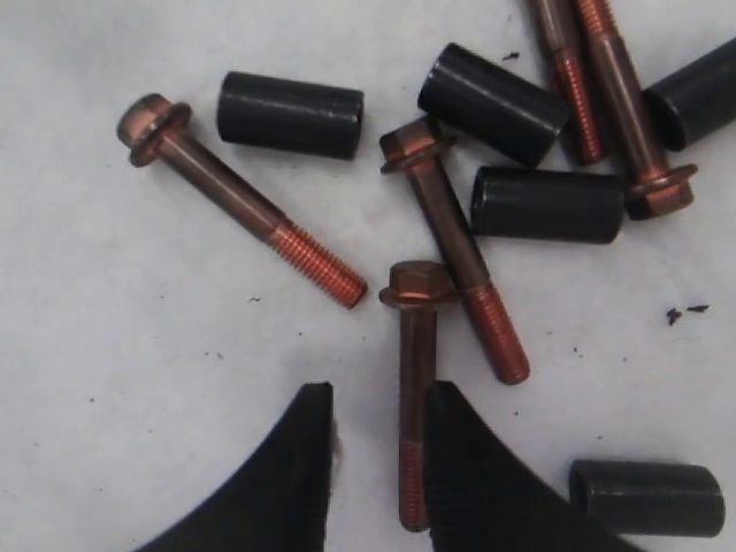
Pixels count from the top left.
Under 200 mm from the camera, the spot at pixel (204,184)? Format: JSON
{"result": true}
depth of the sleeve at (290,112)
Give it in mm. Format: JSON
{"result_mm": 136}
Give the depth of the spot at pixel (106,132) relative to the camera. Give it in mm. Format: JSON
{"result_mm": 158}
In this image, is the spot at pixel (595,323) over 280 mm away from the camera? Format: JSON
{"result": false}
What's the straight distance from the sleeve at (290,112) over to the spot at pixel (106,132)? Give it in mm. Format: JSON
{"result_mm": 58}
